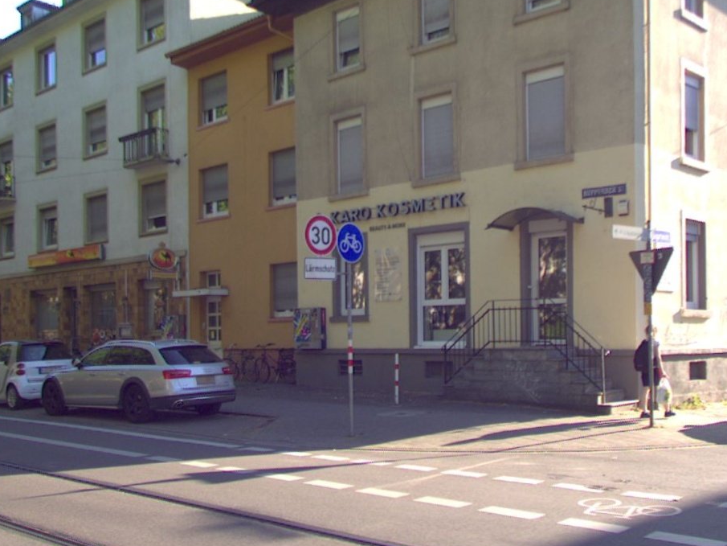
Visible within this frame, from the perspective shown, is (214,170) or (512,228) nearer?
(512,228)

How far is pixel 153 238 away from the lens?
87.6 feet

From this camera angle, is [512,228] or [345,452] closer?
[345,452]

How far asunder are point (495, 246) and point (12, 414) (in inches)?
431

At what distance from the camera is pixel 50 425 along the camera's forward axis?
14.3 m

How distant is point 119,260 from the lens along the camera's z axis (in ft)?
91.5

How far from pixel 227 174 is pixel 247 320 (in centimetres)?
431

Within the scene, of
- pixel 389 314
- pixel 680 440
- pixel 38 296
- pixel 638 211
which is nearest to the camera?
pixel 680 440

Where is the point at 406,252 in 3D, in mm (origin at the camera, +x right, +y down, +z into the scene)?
(988, -465, 18515)

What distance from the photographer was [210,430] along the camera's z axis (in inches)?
508

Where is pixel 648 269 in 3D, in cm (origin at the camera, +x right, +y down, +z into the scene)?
(456, -5, 1285)

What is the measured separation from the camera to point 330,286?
20041mm

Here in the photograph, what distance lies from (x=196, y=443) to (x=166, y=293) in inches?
595

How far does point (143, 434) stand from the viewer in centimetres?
1279

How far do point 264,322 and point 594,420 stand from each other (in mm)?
11936

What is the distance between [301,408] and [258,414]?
0.84 metres

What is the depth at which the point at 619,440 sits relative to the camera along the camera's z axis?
1124 centimetres

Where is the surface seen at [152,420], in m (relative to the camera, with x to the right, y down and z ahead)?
(-3.89, 2.65, 14.65)

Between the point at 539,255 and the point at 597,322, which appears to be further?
the point at 539,255

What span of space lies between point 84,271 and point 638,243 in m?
21.0

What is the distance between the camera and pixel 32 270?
32.1 meters

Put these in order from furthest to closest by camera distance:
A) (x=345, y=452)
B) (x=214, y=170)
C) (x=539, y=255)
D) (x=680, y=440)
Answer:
(x=214, y=170) → (x=539, y=255) → (x=680, y=440) → (x=345, y=452)

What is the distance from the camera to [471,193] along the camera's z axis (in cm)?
1738
